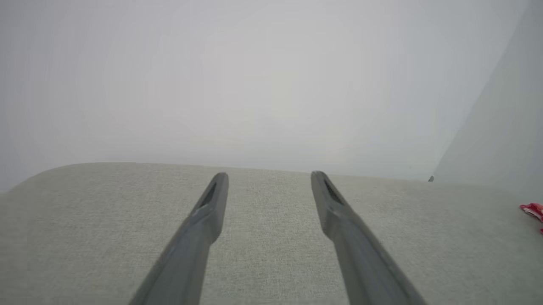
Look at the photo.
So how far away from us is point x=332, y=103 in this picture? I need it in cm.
52.1
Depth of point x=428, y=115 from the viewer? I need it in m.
0.586
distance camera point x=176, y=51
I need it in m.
0.415
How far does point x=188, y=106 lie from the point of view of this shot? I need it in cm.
46.9
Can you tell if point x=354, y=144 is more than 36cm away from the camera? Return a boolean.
true
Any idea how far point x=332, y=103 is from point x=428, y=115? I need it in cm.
30.7
